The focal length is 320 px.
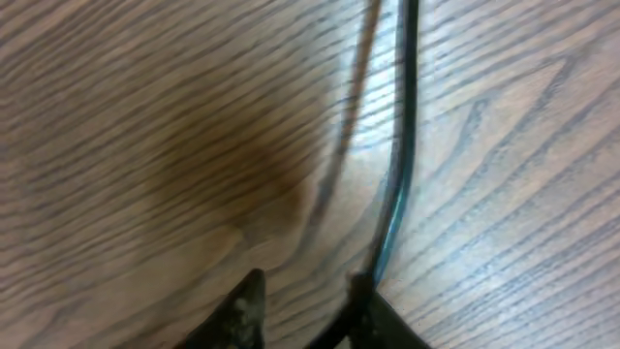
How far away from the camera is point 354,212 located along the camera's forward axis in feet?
0.395

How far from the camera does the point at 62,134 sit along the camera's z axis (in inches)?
4.52

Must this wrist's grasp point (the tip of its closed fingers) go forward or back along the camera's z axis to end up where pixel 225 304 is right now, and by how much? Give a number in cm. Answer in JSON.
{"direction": "back", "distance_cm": 2.6}

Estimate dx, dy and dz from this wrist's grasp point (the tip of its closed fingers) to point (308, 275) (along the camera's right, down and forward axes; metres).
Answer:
(0.000, 0.007, 0.031)

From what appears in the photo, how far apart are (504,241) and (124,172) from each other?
0.149 meters

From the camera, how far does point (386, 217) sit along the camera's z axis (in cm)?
12.1

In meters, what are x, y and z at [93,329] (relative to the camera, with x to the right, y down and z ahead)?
(-0.093, 0.066, 0.133)

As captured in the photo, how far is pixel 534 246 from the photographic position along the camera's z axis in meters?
0.123

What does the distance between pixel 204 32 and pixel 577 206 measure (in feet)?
0.496

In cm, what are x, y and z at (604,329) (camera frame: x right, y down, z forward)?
(12.3, 6.4, 13.1)

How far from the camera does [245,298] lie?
7.3cm

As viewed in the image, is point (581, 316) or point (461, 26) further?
point (581, 316)

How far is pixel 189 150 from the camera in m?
0.116

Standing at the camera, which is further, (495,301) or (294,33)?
(495,301)

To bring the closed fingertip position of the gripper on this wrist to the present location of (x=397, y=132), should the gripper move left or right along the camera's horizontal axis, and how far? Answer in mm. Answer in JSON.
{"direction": "right", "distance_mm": 32}

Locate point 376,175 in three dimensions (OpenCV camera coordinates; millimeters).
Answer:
(24, 0, 117)

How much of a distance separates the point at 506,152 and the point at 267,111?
0.290 feet

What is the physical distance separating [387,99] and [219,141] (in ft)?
0.203

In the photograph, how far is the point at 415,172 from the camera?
117 mm

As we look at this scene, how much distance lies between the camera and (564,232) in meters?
0.121

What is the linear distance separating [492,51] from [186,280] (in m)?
0.143

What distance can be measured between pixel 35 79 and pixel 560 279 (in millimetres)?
213

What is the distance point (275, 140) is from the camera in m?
0.115

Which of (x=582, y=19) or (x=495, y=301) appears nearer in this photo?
(x=582, y=19)

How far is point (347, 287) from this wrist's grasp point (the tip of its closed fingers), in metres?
0.038
